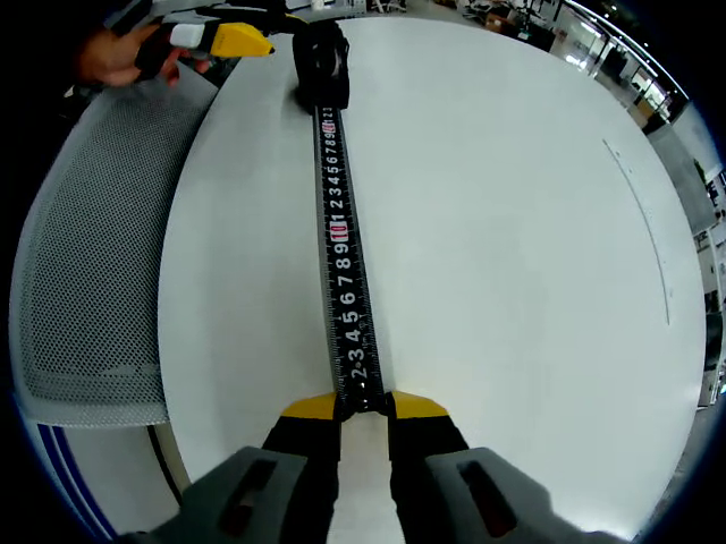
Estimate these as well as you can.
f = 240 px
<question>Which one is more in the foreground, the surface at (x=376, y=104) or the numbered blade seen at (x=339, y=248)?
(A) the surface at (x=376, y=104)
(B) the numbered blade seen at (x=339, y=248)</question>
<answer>(B) the numbered blade seen at (x=339, y=248)</answer>
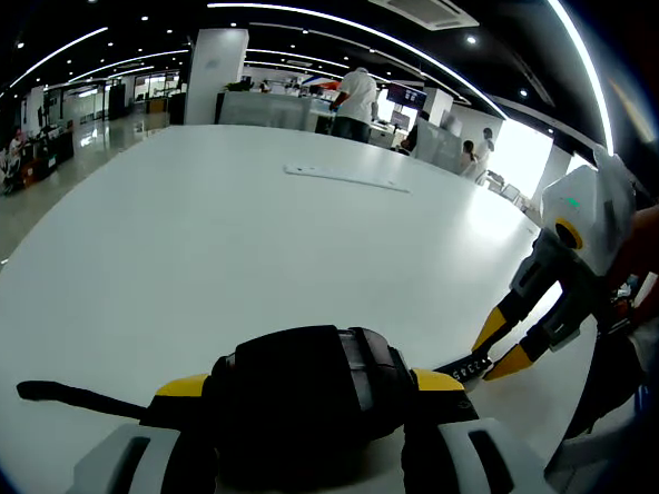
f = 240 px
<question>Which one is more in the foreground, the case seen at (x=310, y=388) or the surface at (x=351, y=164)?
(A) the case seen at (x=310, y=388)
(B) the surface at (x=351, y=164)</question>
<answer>(A) the case seen at (x=310, y=388)</answer>
